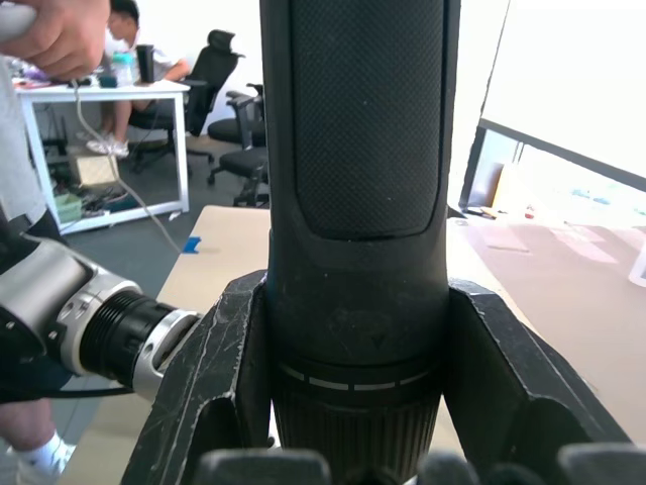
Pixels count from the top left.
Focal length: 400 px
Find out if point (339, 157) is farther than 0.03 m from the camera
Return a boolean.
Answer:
True
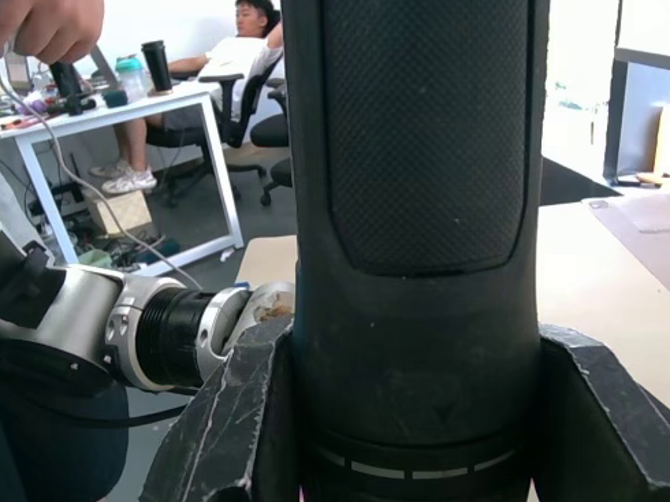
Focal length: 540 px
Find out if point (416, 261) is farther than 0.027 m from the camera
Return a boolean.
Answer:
True
